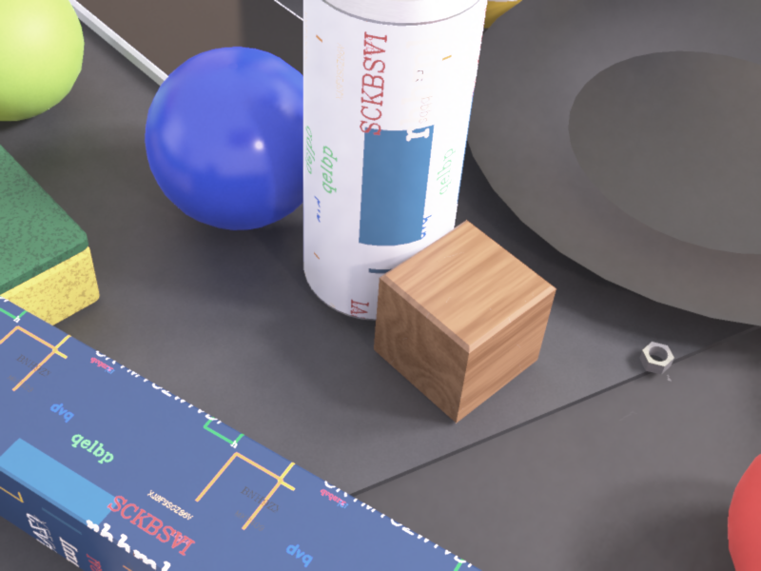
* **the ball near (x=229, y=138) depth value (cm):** 37.0
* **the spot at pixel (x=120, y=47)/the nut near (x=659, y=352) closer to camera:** nut near (x=659, y=352)
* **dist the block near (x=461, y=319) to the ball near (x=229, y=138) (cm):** 10.1
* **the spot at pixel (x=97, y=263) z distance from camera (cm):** 40.4
